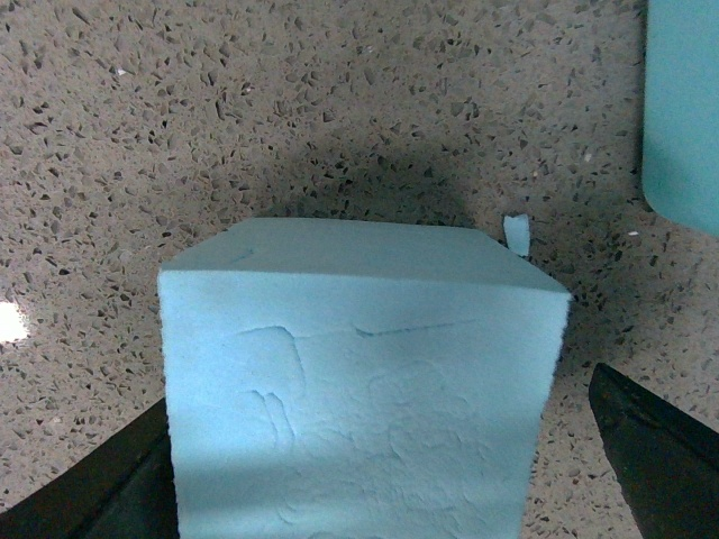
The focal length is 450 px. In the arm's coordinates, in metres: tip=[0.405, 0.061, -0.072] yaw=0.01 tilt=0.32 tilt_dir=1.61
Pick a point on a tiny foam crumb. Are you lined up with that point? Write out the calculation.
Tiny foam crumb: at (518, 233)
Where the gripper would land: (395, 375)
Error right in the picture ≈ 0.031 m
Error up in the picture ≈ 0.030 m
Picture right, in the arm's axes = (cos(yaw), sin(yaw)) = (cos(0.01), sin(0.01)) = (1.000, 0.010)
Picture up, in the arm's axes = (-sin(yaw), cos(yaw)) = (-0.010, 1.000)
Move = error right × picture right + error up × picture up = 0.031 × (1.000, 0.010) + 0.030 × (-0.010, 1.000) = (0.031, 0.030) m
Goal = tip + move = (0.405, 0.061) + (0.031, 0.030) = (0.436, 0.091) m
Distance to move = √(0.031² + 0.030²) = 0.043 m
Lined up (within 0.02 m)? 0.043 ≥ 0.02, so no
